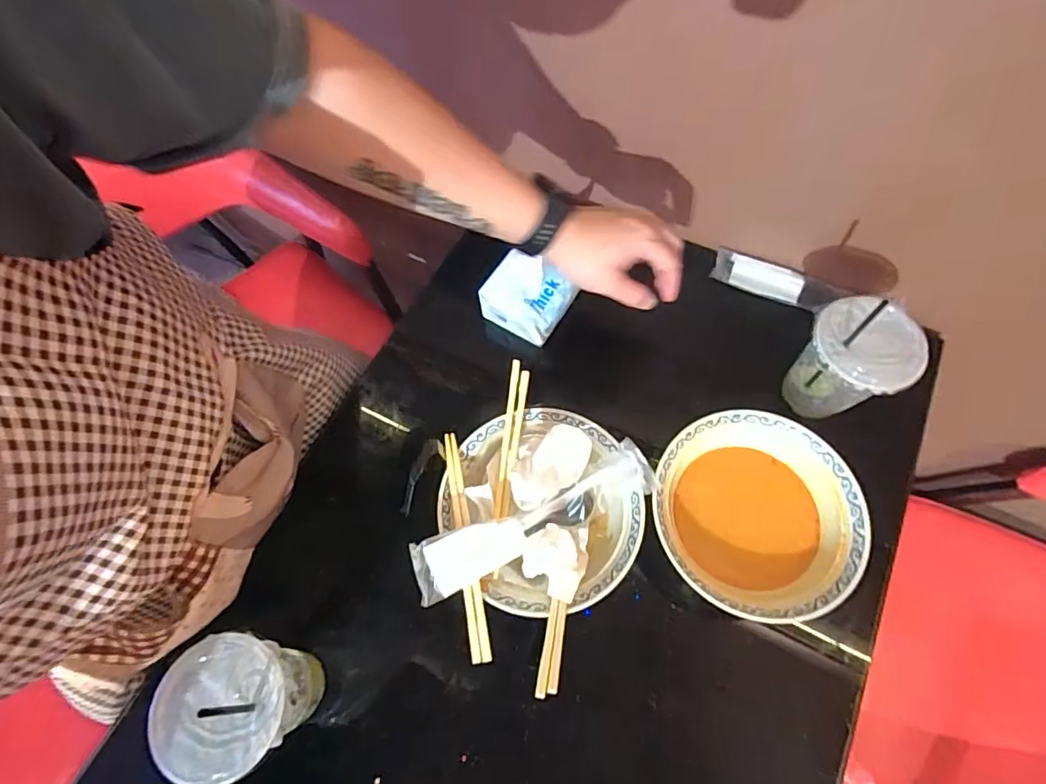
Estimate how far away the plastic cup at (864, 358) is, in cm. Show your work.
Edges: (790, 367), (927, 367)
Physical size ≈ 13.9 cm
Size in the image = 927 − 790 = 137 px
Focal length ≈ 520 px
Distance from the camera = focal length × physical size / size in the image = 520 × 13.9 / 137 = 52.8 cm
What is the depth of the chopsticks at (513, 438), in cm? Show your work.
Edges: (520, 362), (498, 517)
Physical size ≈ 14.9 cm
Size in the image = √((520 − 498)² + (517 − 362)²) = 157 px
Distance from the camera = focal length × physical size / size in the image = 520 × 14.9 / 157 = 49.4 cm
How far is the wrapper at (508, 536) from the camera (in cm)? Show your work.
Edges: (415, 579), (647, 464)
Physical size ≈ 22.3 cm
Size in the image = √((647 − 415)² + (579 − 464)²) = 259 px
Distance from the camera = focal length × physical size / size in the image = 520 × 22.3 / 259 = 44.8 cm
